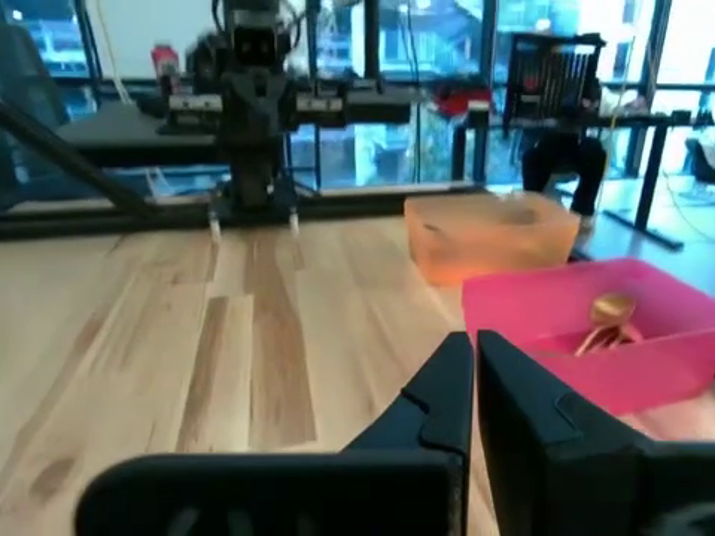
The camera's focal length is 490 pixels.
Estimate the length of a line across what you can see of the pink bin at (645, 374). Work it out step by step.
Actual size: about 17.6 cm
Edge pixels: (508, 274), (711, 381)
Apparent size = sqrt((711 - 508)^2 + (381 - 274)^2) = 229 px
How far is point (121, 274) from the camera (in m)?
0.539
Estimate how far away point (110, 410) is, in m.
0.341
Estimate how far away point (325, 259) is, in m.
0.597
